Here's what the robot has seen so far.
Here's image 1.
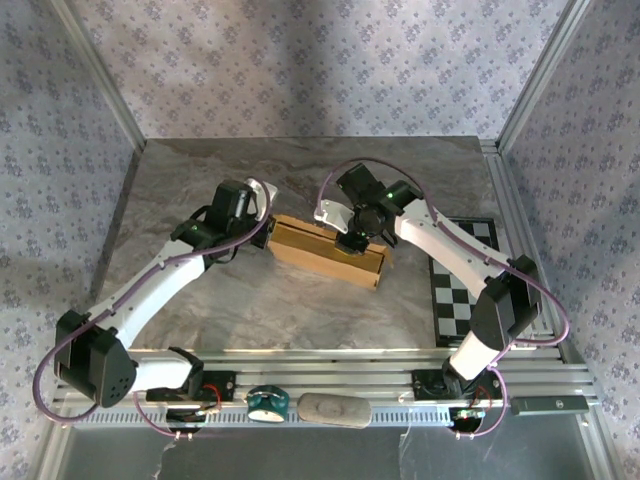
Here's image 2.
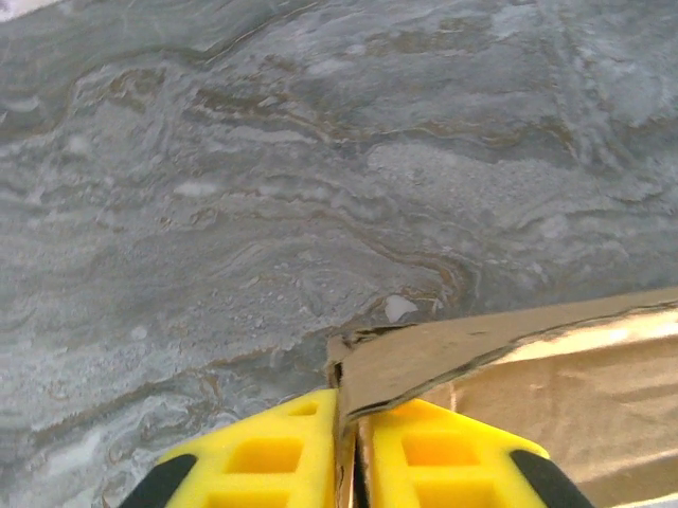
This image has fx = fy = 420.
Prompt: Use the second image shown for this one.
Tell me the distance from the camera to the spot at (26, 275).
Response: 30.0 centimeters

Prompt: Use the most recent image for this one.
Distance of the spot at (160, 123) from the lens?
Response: 34.5 centimeters

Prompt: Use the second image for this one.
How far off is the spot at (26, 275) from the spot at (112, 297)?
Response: 6.9 centimeters

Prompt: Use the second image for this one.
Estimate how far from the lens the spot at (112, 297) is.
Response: 29.4 centimeters

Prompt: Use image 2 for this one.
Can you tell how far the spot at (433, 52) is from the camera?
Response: 36.6 centimeters

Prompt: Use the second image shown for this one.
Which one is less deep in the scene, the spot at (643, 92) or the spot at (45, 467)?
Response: the spot at (45, 467)

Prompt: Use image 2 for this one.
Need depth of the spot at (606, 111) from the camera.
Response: 34.3 centimeters

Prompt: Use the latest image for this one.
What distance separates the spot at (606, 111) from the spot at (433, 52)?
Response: 15.3 centimeters

